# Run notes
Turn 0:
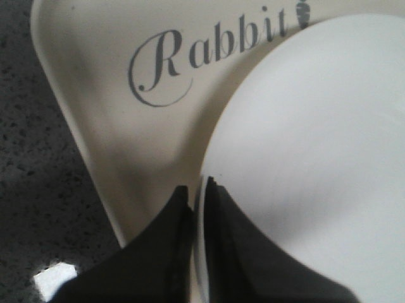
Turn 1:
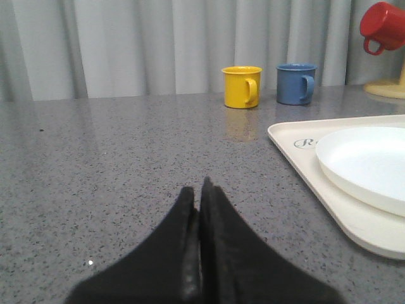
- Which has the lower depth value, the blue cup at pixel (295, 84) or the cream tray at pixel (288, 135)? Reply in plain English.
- The cream tray is closer.
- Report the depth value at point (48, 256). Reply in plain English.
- The camera is 23.4 cm from point (48, 256).
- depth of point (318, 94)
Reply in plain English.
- Its depth is about 67.2 cm.
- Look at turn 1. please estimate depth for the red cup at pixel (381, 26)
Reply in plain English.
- 58.4 cm or so.
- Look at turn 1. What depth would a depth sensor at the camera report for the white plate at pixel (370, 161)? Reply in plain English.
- 35.6 cm from the camera.
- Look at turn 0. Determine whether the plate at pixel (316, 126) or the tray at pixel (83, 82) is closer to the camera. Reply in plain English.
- Should be the tray.
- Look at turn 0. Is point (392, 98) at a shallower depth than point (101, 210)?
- No
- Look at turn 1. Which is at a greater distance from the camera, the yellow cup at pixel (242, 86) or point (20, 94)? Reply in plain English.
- I'd go with point (20, 94).
